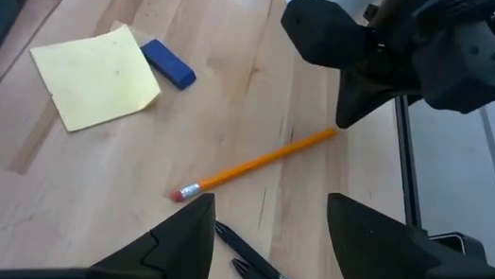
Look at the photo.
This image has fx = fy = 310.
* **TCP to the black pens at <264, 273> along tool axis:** 8.1 centimetres
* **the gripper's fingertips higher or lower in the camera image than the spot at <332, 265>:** higher
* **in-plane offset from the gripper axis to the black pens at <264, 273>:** 0.4 centimetres to the right and 10.2 centimetres down
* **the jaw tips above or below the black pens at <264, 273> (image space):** above
